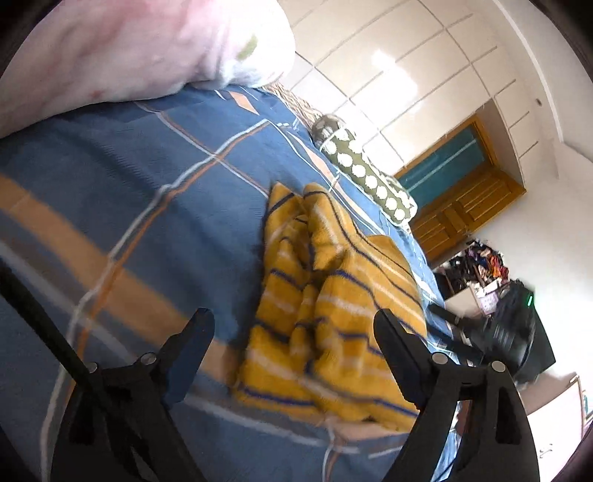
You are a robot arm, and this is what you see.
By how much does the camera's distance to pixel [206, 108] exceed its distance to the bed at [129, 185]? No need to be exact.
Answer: 14 cm
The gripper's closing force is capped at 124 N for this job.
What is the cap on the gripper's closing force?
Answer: The closing force is capped at 124 N.
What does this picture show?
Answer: A wrist-mounted gripper camera looks across a bed with a blue patterned cover, where a folded yellow striped cloth lies in front of the gripper's black fingers.
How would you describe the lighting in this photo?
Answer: The room is brightly lit, with a glare reflecting off the pale tiled or panelled surface at the top.
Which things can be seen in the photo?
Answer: Striped yellow cloth, blue bedcover, pillows, wooden door or cabinet, black gripper fingers
